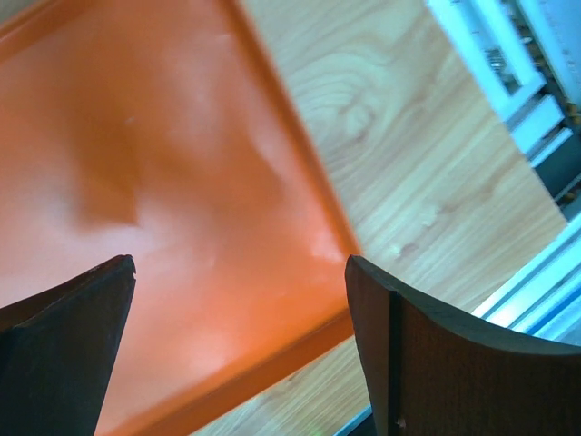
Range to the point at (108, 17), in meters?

0.130

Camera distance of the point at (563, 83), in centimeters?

27.1

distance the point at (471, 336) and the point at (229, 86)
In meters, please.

0.123

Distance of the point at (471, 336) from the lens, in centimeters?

7.7

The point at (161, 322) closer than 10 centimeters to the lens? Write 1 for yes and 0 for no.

0

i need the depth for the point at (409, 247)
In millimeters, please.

224

